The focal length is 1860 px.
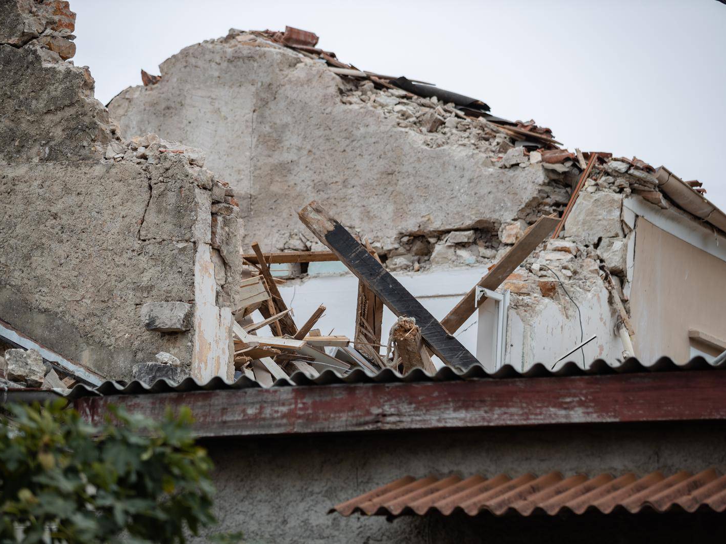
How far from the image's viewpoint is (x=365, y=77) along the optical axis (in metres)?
24.6

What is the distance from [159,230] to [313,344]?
150 inches

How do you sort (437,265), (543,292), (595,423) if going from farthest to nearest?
(437,265) → (543,292) → (595,423)

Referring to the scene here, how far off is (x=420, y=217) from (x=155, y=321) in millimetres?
9781

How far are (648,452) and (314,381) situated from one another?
1.68 metres

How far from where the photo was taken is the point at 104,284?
14.2 m

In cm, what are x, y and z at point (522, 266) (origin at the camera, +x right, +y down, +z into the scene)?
(166, -5, 1926)

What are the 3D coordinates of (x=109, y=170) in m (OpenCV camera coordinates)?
(-2.00, -0.80, 14.62)

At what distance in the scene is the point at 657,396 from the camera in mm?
8591

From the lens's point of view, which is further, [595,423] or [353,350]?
[353,350]

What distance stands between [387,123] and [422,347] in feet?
29.5

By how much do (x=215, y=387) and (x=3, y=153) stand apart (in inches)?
240

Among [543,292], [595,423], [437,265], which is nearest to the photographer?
[595,423]

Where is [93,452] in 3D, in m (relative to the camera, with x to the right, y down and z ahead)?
(-0.88, 0.59, 6.06)

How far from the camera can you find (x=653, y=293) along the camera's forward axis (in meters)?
22.0

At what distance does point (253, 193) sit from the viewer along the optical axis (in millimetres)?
25151

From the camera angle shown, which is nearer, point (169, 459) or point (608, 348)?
point (169, 459)

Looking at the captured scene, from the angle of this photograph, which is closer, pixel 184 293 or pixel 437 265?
pixel 184 293

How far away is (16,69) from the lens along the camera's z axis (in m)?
15.2

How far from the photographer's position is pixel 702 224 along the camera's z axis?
23.1 m

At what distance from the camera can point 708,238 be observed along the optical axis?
23657mm

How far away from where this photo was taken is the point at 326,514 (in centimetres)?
938

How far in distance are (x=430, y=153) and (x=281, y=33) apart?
13.7 ft
